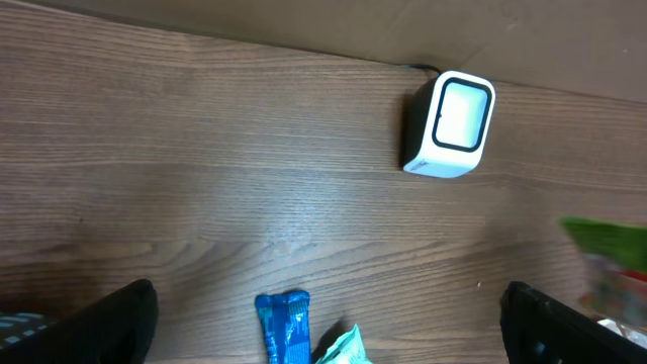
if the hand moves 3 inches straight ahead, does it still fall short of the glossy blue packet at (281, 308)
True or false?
True
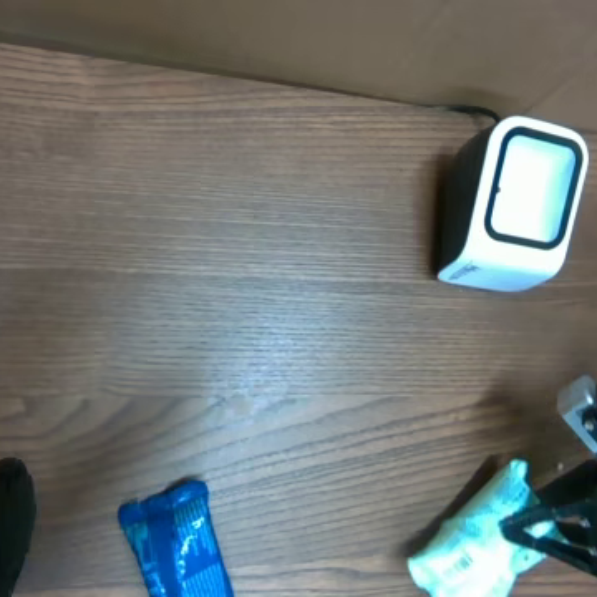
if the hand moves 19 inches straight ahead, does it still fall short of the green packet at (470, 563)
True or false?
False
